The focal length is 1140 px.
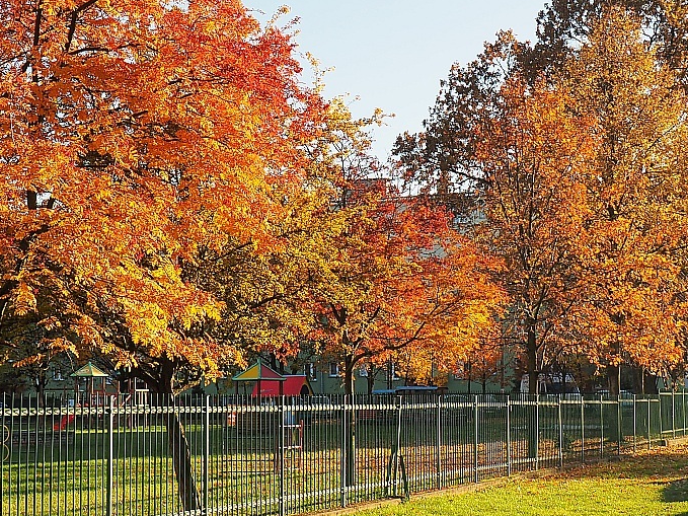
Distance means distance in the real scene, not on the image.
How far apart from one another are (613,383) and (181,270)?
843 inches

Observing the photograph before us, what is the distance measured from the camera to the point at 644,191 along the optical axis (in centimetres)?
3011

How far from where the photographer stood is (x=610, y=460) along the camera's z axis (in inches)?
1134

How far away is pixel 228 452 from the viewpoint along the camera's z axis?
15040 mm

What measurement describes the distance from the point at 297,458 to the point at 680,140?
1896 centimetres

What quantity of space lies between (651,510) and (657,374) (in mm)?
19601

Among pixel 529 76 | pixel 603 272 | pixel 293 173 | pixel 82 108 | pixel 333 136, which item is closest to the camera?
pixel 82 108

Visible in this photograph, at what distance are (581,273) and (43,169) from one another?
738 inches

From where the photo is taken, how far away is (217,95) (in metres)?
11.7

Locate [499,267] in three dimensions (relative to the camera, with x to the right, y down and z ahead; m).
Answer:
(3.32, 0.19, 24.30)

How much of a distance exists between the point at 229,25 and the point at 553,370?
23.0 m

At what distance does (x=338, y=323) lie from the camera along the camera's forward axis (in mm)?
21856

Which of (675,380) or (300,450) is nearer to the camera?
(300,450)

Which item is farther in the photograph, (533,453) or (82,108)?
(533,453)

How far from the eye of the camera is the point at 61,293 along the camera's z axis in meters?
12.4

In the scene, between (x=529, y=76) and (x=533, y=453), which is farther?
(x=529, y=76)

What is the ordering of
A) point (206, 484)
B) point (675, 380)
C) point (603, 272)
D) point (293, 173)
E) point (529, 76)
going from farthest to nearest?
1. point (675, 380)
2. point (529, 76)
3. point (603, 272)
4. point (293, 173)
5. point (206, 484)

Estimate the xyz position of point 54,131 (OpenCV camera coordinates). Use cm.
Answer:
(-277, -121, 1088)

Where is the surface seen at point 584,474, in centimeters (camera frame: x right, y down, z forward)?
(522, 471, 2471)

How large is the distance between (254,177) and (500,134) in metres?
16.0

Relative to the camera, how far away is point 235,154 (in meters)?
11.7

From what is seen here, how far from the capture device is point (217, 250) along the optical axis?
1660 centimetres

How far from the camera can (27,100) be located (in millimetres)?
10593
